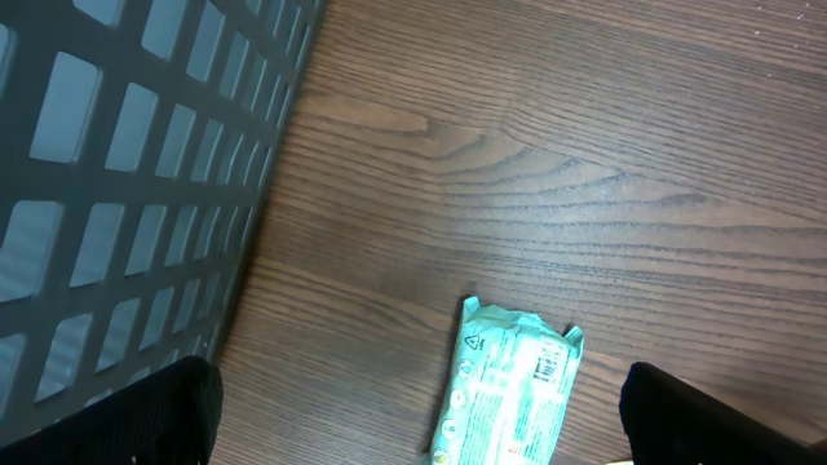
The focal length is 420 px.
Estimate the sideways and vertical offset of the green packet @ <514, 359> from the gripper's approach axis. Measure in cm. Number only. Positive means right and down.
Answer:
6.2, 11.2
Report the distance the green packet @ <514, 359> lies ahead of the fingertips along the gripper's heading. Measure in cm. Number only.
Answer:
12.7
